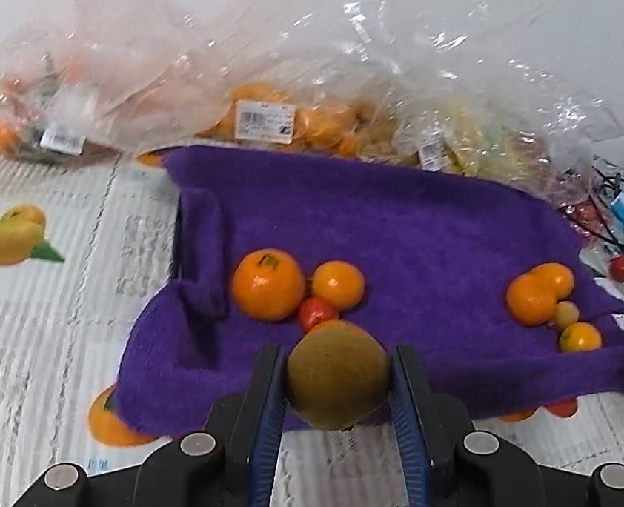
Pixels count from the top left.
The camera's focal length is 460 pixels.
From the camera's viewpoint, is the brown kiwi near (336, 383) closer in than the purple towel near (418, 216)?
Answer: Yep
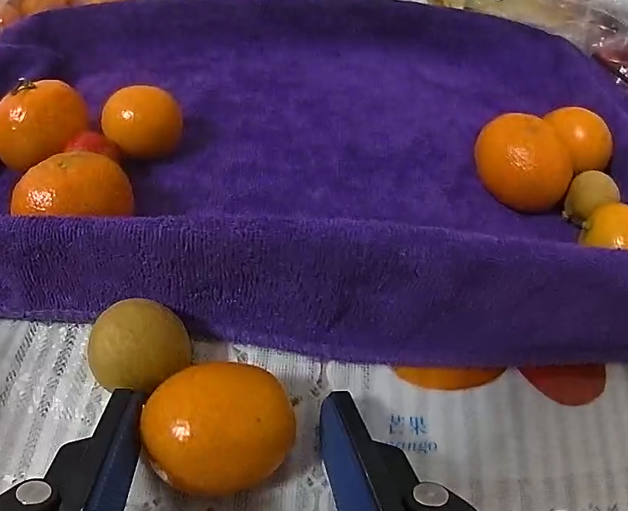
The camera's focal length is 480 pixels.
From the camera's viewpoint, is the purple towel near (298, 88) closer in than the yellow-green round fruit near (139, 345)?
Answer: Nope
